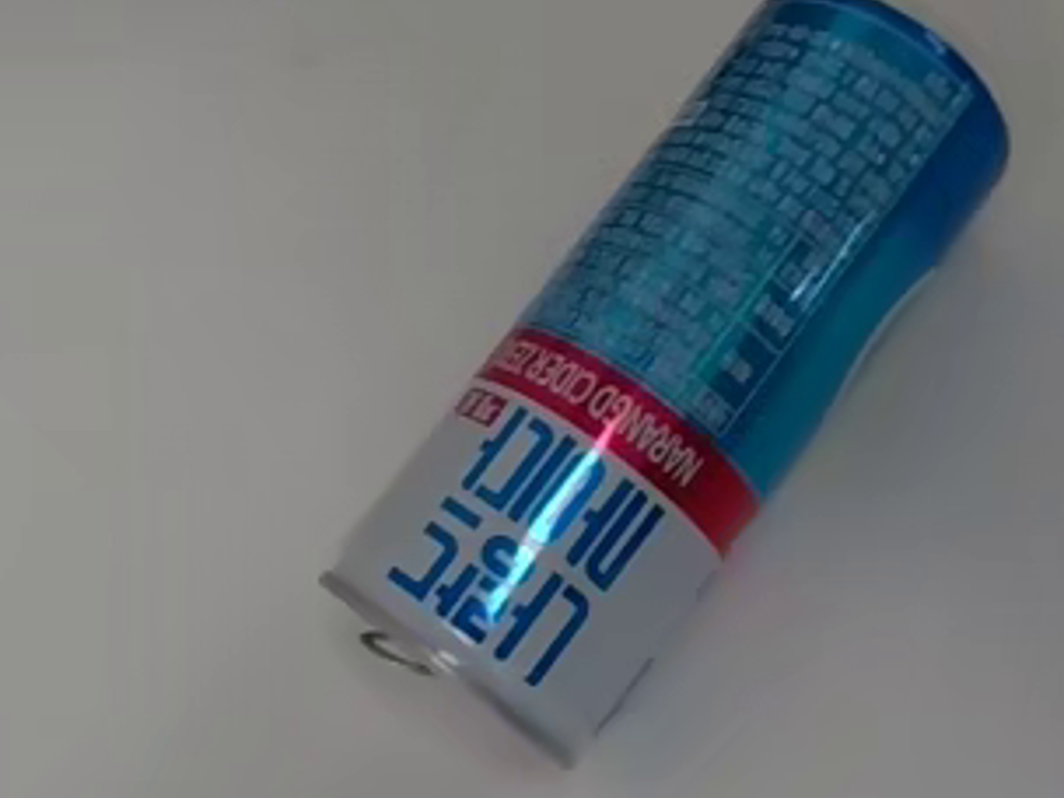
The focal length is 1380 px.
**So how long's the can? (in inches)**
about 5.1 inches

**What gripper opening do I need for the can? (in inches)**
about 2.0 inches

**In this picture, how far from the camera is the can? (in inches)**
about 8.3 inches

